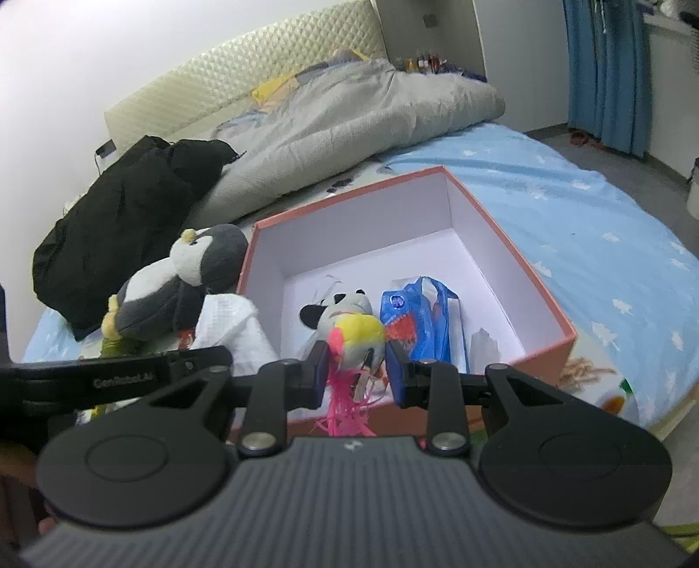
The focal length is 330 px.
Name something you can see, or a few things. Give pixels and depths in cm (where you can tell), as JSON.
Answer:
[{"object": "blue packet", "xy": [420, 323], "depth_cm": 34.3}, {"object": "cloth", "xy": [232, 323], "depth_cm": 21.8}, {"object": "small panda plush", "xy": [339, 306]}, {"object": "grey duvet", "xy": [350, 127], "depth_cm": 72.4}]

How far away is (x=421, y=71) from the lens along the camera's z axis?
1.672 metres

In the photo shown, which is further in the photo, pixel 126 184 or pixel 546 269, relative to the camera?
pixel 126 184

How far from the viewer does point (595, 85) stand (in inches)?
54.44

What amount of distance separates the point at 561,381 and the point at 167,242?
75.0cm

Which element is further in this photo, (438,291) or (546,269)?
(546,269)

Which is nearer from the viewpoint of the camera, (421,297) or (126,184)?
(421,297)

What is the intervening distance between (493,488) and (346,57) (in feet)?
5.412

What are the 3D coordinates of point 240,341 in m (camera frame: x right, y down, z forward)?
(-0.081, 0.050, 0.214)

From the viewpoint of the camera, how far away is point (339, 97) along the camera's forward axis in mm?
985

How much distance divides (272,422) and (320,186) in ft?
2.488

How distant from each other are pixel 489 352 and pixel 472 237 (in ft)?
0.566

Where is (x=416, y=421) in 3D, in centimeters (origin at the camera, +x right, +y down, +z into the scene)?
(4.8, 12.0, 23.6)

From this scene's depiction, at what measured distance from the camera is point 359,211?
49.6cm

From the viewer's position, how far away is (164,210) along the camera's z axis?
0.609m

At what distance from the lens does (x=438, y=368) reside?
96mm

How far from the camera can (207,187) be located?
659 mm

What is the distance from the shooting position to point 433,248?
19.96 inches
